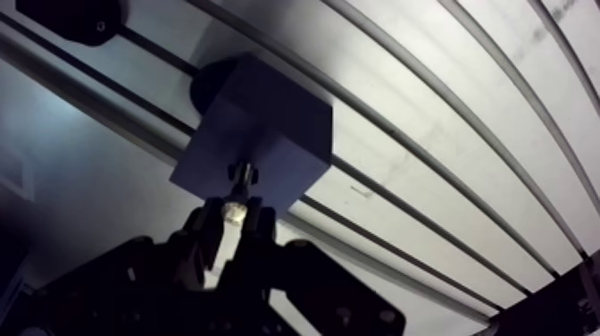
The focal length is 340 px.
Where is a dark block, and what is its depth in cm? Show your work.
Position in the image: (265, 126)
Edges: (203, 121), (331, 149)
Apparent span = √((331 - 203)² + (149 - 121)²) = 131 px
Real span ≈ 7.6 cm
Distance = focal length × real span / apparent span = 340 × 7.6 / 131 = 19.7 cm
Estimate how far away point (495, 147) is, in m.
0.26
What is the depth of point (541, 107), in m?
0.23
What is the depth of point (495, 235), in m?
0.31
